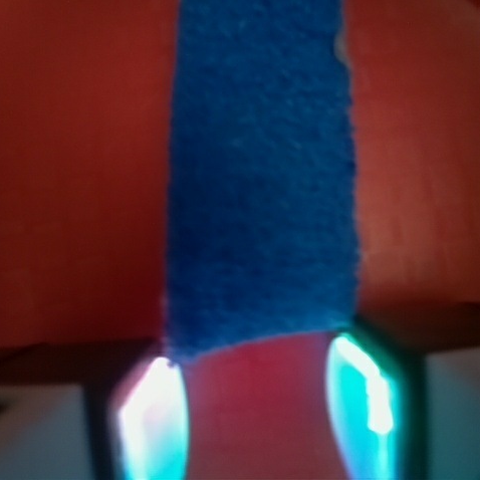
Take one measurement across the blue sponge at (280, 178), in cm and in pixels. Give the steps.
Real span ≈ 4.1 cm
Edge pixels: (171, 178), (353, 178)
Span in pixels = 353 − 171 = 182 px
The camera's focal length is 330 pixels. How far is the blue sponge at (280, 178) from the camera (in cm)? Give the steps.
Depth = focal length × real span / span in pixels = 330 × 4.1 / 182 = 7.4 cm
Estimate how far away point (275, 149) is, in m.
0.073
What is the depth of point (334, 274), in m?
0.073
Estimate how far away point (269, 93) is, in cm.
7.3
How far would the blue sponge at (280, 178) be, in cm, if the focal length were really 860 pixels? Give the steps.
Depth = focal length × real span / span in pixels = 860 × 4.1 / 182 = 19.4 cm
